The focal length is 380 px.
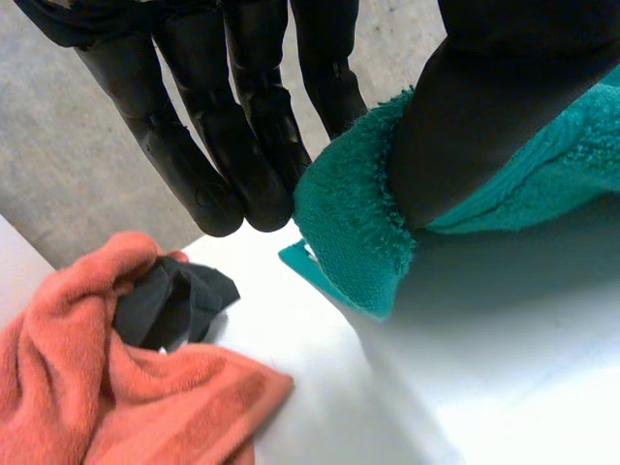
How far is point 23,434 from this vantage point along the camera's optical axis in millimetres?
244

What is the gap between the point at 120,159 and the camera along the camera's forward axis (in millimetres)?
590

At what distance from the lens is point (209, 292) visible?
35.0cm

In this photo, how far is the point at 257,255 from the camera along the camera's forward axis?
479 millimetres

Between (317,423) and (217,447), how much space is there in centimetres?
6.4

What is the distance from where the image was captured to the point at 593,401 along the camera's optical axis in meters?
0.187

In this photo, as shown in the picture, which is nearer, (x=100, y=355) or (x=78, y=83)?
(x=100, y=355)

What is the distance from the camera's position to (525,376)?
210mm

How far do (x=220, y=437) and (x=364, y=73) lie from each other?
61.8 cm

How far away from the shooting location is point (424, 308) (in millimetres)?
282

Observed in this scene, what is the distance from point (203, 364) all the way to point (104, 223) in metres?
0.418

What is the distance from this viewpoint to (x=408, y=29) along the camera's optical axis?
2.201ft

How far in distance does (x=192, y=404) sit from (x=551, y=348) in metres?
0.234

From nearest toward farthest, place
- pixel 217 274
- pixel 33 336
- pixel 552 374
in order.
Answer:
pixel 552 374
pixel 33 336
pixel 217 274

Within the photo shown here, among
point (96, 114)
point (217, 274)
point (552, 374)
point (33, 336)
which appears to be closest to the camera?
point (552, 374)

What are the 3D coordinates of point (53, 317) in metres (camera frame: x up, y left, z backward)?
(-0.066, 0.207, -0.303)

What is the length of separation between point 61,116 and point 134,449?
0.502 metres

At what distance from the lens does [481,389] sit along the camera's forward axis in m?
0.216

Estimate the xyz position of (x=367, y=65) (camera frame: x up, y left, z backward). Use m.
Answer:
(0.301, -0.100, -0.668)

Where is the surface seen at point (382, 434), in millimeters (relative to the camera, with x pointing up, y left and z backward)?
(-117, -42, -222)

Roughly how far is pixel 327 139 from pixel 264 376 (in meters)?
0.496

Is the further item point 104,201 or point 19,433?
point 104,201

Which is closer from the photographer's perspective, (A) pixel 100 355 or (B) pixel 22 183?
(A) pixel 100 355
